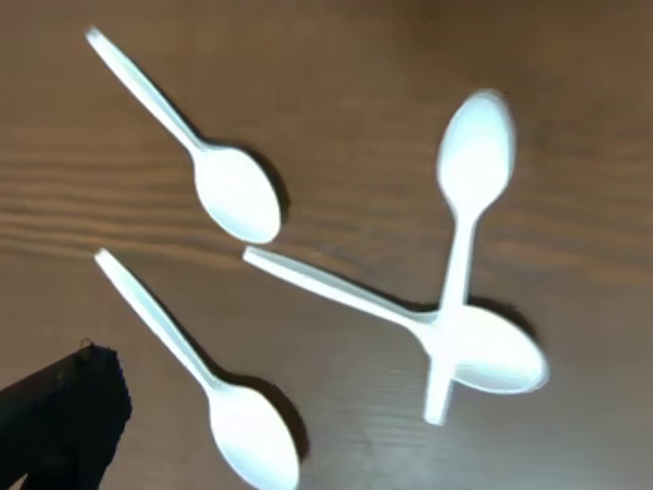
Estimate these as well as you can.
Query: The handle @ x=140, y=300 - right of the hand or not?
Result: No
Query: For alignment with the white utensil @ x=250, y=432, how much vertical motion in the tool frame does the gripper need? [mm] No need to be exact. Tell me briefly.
Result: A correction of 187 millimeters down.
Query: Is the target, the white utensil @ x=250, y=432, left or right of where the fingers are? Tell me briefly.
Result: Left, no doubt.
Query: Along the tool's pointing axis, how far past the tip is the handle @ x=140, y=300? [mm] No need to be exact. Tell me briefly.
Result: 194 millimeters more.
Query: If the gripper moves 61 millimeters in the direction it points, is it still short of the white utensil @ x=250, y=432, or not?
Result: Yes
